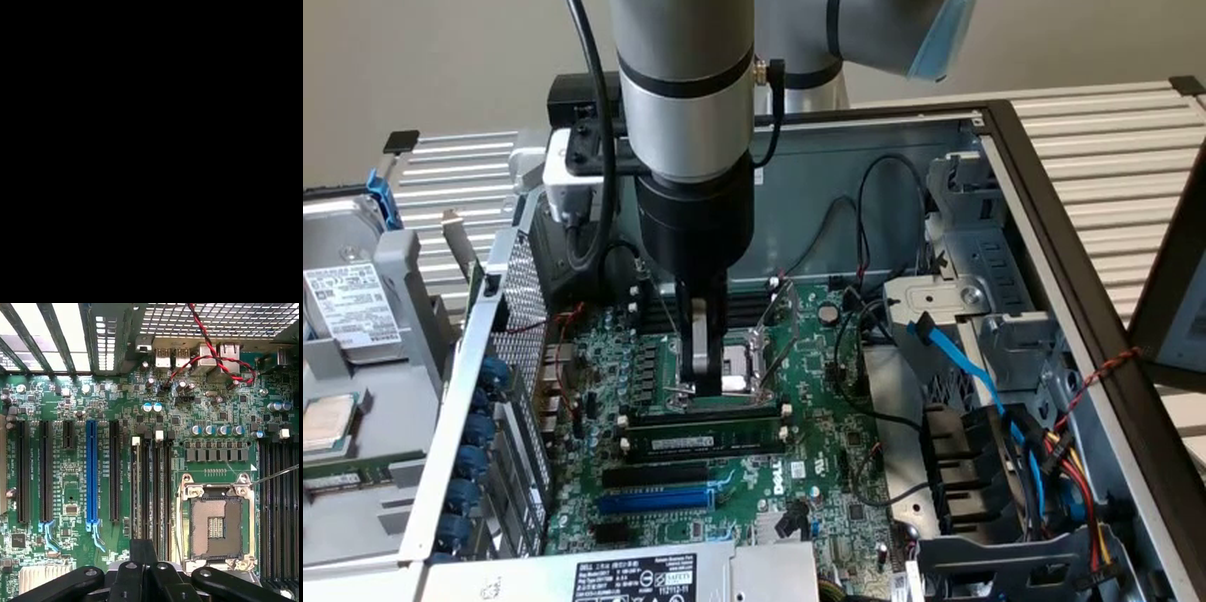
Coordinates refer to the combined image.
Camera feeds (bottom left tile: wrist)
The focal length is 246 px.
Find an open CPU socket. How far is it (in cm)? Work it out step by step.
Position in the image: (214, 522)
Endpoints: (175, 523), (254, 522)
Apparent size = √((254 - 175)² + (523 - 522)²) = 79 px
Actual size ≈ 7.8 cm
Depth = focal length · actual size / apparent size = 246 · 7.8 / 79 = 24.3 cm
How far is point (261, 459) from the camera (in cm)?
23.5
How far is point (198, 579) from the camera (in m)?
0.091
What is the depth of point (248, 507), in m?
0.235
